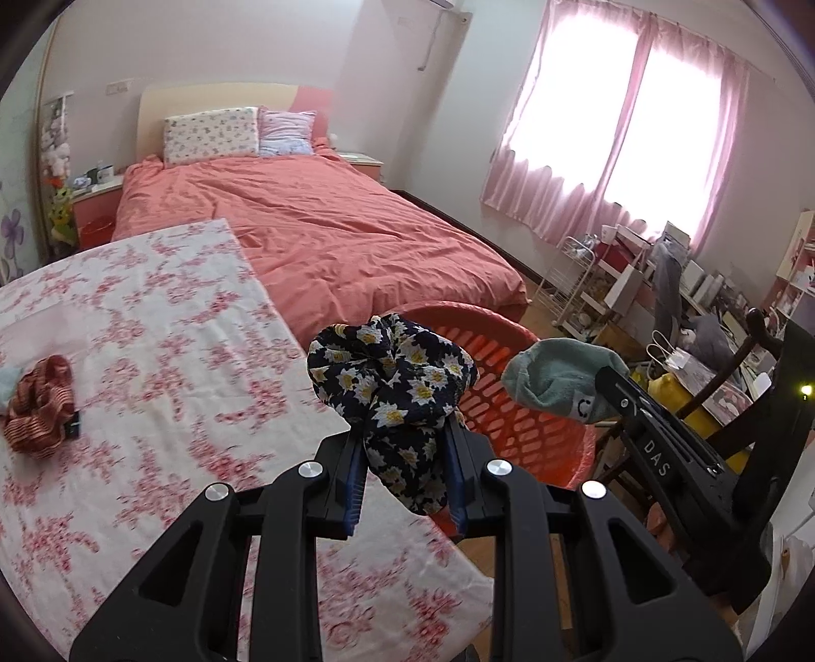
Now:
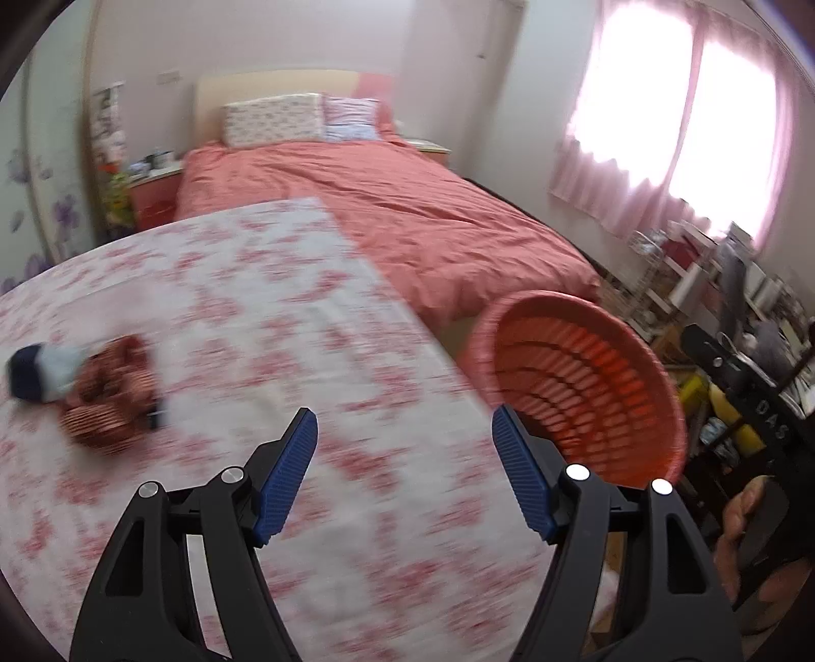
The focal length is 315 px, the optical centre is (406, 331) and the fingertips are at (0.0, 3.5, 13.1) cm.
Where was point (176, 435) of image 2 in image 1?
[89, 443]
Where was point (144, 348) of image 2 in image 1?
[68, 366]
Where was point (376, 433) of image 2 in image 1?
[244, 441]
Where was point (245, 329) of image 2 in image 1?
[147, 348]
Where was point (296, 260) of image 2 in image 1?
[197, 282]
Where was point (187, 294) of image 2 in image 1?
[104, 316]
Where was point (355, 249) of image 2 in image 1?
[252, 270]
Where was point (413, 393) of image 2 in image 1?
[280, 405]
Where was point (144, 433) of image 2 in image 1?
[66, 441]
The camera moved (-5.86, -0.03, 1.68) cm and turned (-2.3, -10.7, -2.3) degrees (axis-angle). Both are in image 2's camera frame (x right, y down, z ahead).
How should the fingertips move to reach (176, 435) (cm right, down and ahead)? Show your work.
Match in image 1: (89, 443)
Lens distortion: too large to triangulate
Depth ≈ 15.6 cm
Right of the camera ≈ -14.9 cm
Down from the camera ≈ 6.8 cm
Offset = (right, down, depth) - fingertips = (-14.9, 6.8, 15.6) - (0.0, 3.5, 13.1) = (-14.9, 3.3, 2.5) cm
Between the fingers? no
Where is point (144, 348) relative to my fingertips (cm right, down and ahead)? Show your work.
Match in image 1: (68, 366)
Lens distortion: too large to triangulate
Depth ≈ 17.1 cm
Right of the camera ≈ -19.2 cm
Down from the camera ≈ 1.2 cm
Offset = (right, down, depth) - fingertips = (-19.2, 1.2, 17.1) - (0.0, 3.5, 13.1) = (-19.2, -2.3, 4.0) cm
Between the fingers? no
